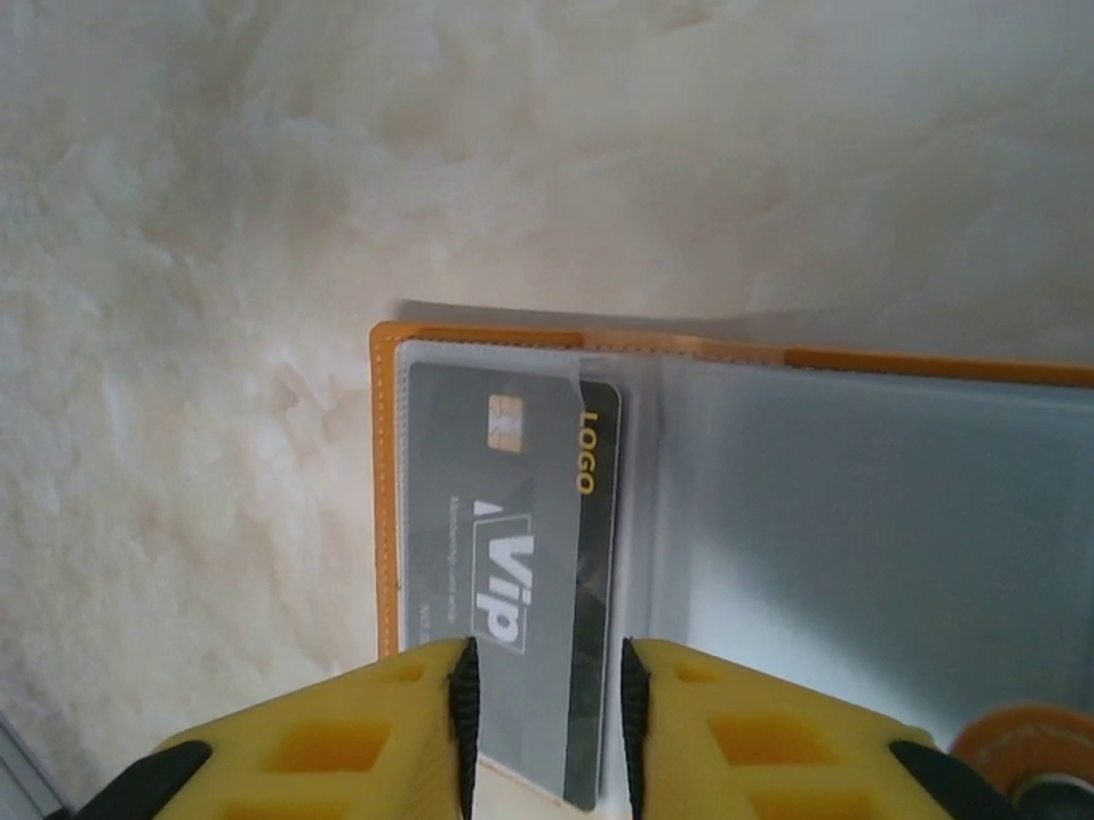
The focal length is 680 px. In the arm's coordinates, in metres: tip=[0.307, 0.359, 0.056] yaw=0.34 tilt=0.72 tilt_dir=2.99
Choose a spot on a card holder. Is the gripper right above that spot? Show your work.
Card holder: at (860, 528)
Spot straight below the gripper: (665, 596)
Gap right in the image ≈ 0.032 m
Gap up in the image ≈ 0.017 m
Image right, in the arm's axes = (cos(yaw), sin(yaw)) = (cos(0.34), sin(0.34)) = (0.943, 0.333)
Image up, in the arm's axes = (-sin(yaw), cos(yaw)) = (-0.333, 0.943)
Move = gap right × image right + gap up × image up = 0.032 × (0.943, 0.333) + 0.017 × (-0.333, 0.943) = (0.025, 0.027) m
Goal = tip + move = (0.307, 0.359) + (0.025, 0.027) = (0.332, 0.386) m
Distance to move = √(0.025² + 0.027²) = 0.037 m
Lined up (within 0.02 m)? 0.037 ≥ 0.02, so no
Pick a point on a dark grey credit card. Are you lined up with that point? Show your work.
Dark grey credit card: at (510, 453)
Spot straight below the gripper: (665, 596)
Gap right in the image ≈ -0.033 m
Gap up in the image ≈ 0.022 m
Image right, in the arm's axes = (cos(yaw), sin(yaw)) = (cos(0.34), sin(0.34)) = (0.943, 0.333)
Image up, in the arm's axes = (-sin(yaw), cos(yaw)) = (-0.333, 0.943)
Move = gap right × image right + gap up × image up = -0.033 × (0.943, 0.333) + 0.022 × (-0.333, 0.943) = (-0.038, 0.010) m
Goal = tip + move = (0.307, 0.359) + (-0.038, 0.010) = (0.269, 0.369) m
Distance to move = √((-0.038)² + 0.010²) = 0.039 m
Lined up (within 0.02 m)? 0.039 ≥ 0.02, so no
